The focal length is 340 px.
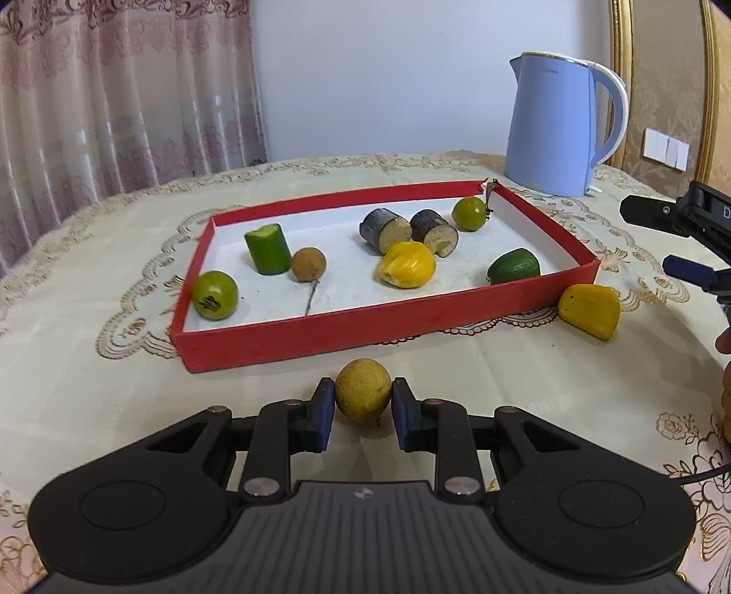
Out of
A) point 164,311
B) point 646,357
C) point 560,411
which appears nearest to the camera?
point 560,411

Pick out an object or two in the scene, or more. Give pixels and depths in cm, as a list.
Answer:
- round yellow fruit (362, 389): 13.6 cm
- red tray (319, 329): 19.3 cm

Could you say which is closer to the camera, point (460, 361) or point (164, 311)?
point (460, 361)

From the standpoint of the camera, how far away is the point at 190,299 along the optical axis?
0.221m

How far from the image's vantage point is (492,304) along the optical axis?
0.214 metres

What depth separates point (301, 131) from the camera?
119.7 cm

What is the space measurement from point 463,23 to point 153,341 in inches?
47.07

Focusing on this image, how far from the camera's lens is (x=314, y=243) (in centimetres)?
31.9

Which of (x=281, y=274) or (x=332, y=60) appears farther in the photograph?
(x=332, y=60)

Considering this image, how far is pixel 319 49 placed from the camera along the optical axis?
3.201ft

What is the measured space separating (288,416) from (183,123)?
3.794 ft

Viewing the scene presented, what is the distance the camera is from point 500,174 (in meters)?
0.524

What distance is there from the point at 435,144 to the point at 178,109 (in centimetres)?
88.8

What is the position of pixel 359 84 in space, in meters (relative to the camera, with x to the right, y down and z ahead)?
(-0.012, -0.777, 1.035)

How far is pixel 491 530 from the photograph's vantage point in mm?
47

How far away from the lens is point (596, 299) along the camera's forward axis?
20.1 centimetres

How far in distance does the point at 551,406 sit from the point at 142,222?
0.532 meters

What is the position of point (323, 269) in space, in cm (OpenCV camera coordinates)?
(-3.1, -2.7, 26.5)
